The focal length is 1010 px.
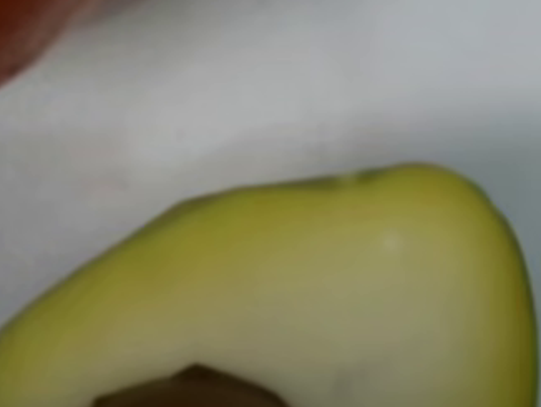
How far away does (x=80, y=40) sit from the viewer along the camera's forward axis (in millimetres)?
148

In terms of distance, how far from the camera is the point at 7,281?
0.158 metres

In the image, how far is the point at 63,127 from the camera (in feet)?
0.499

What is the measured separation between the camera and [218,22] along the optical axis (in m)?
0.150

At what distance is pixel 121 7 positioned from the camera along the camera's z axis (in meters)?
0.148

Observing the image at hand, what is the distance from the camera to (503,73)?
158 millimetres

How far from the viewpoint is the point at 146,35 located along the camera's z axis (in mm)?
149

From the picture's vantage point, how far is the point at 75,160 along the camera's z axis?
6.09 inches

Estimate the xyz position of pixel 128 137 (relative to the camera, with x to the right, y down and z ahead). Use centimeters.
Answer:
(-2.2, -1.0, 15.4)

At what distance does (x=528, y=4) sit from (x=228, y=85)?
46 millimetres

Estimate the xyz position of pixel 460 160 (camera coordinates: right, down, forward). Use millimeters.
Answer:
(29, -7, 160)

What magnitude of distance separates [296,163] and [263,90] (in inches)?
0.49

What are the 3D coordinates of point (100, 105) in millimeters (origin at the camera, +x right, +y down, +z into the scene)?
(-26, -15, 152)

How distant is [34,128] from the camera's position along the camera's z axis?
152 mm

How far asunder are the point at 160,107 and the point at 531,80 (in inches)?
2.22
